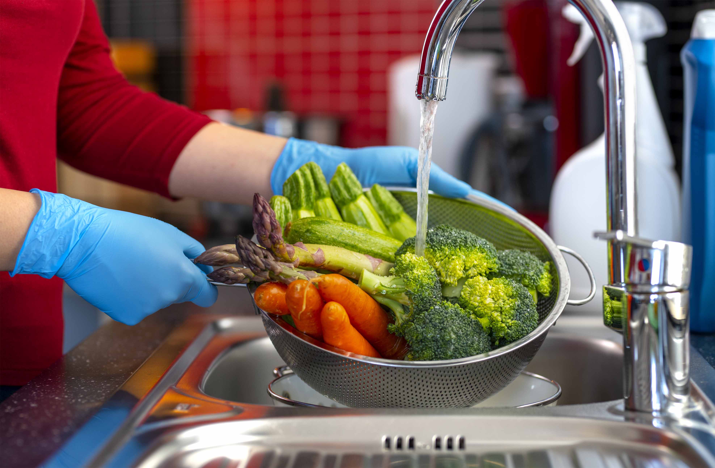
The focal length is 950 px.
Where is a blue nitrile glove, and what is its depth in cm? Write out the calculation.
Position in the image: (367, 168)
Edges: (281, 155), (504, 204)
Size in the image = sqrt((504 - 281)^2 + (204 - 155)^2) = 228 px
Real size: about 22.5 cm
Depth = focal length * real size / size in the image = 950 * 22.5 / 228 = 93.8 cm
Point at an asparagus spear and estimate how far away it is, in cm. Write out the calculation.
Position in the image: (311, 251)
Edges: (254, 223), (385, 275)
Size in the image = sqrt((385 - 254)^2 + (275 - 223)^2) = 141 px
Real size: about 11.1 cm
Depth = focal length * real size / size in the image = 950 * 11.1 / 141 = 74.8 cm
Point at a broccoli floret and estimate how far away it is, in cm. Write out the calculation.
Position in the image: (455, 253)
Edges: (402, 244), (498, 262)
Size in the image = sqrt((498 - 402)^2 + (262 - 244)^2) = 98 px
Real size: about 7.6 cm
Depth = focal length * real size / size in the image = 950 * 7.6 / 98 = 73.7 cm
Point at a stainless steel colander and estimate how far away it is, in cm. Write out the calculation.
Position in the image: (435, 373)
Edges: (323, 394), (572, 251)
Size in the image = sqrt((572 - 323)^2 + (394 - 251)^2) = 287 px
Real size: about 21.2 cm
Depth = focal length * real size / size in the image = 950 * 21.2 / 287 = 70.2 cm
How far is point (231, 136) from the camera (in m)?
0.954
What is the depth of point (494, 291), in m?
0.713
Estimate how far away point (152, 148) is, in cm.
95.0
